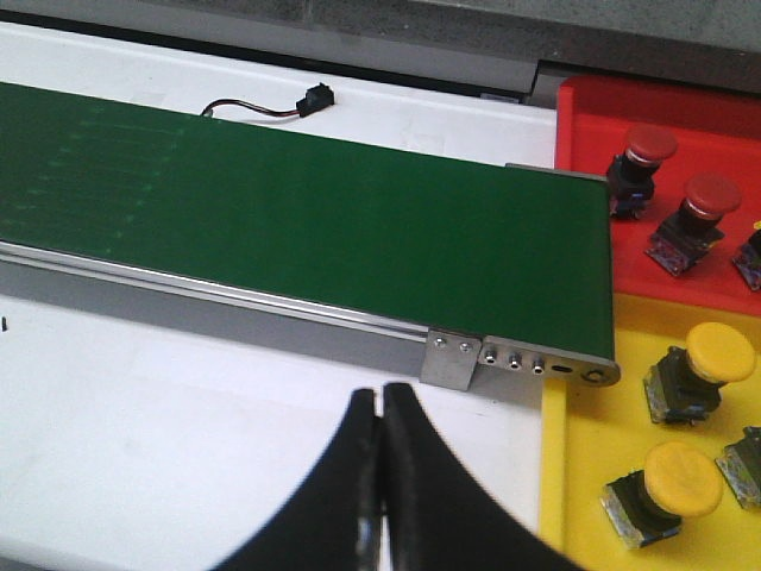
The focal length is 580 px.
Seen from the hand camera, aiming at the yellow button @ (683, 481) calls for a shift down.
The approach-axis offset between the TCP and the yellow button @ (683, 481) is 0.143 m.
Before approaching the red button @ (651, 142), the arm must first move 0.201 m right and 0.006 m up.
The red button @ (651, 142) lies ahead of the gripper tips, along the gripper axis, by 0.355 m.
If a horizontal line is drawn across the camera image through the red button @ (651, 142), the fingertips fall below it.
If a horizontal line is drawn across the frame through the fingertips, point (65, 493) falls below it.
